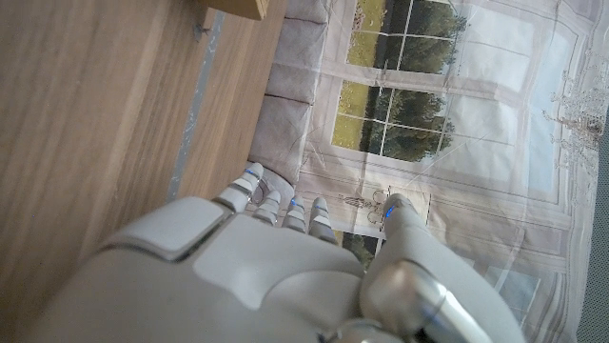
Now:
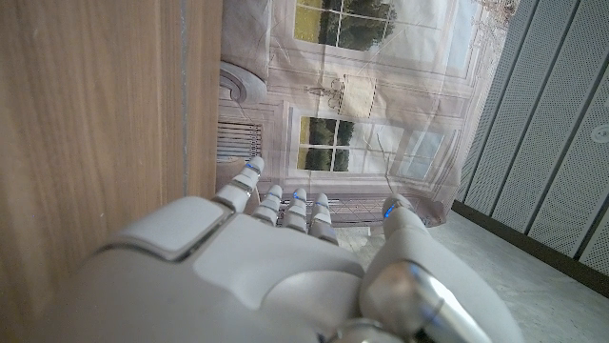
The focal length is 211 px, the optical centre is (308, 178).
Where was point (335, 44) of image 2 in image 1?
[379, 153]
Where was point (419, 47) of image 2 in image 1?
[487, 162]
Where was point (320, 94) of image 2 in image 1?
[358, 206]
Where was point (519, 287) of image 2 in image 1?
out of view
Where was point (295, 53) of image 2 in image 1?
[332, 159]
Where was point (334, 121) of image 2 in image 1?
[375, 240]
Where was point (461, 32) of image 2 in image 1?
[541, 150]
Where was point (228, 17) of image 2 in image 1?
[264, 121]
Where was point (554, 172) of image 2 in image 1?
out of view
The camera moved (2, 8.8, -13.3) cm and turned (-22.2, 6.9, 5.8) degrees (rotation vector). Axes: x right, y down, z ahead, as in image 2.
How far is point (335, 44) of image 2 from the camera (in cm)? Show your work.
In image 1: (379, 153)
Lens distortion: small, but non-square pixels can throw off triangulation
Depth ≈ 60.7 cm
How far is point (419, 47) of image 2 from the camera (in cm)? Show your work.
In image 1: (487, 162)
Lens distortion: small, but non-square pixels can throw off triangulation
Depth ≈ 60.8 cm
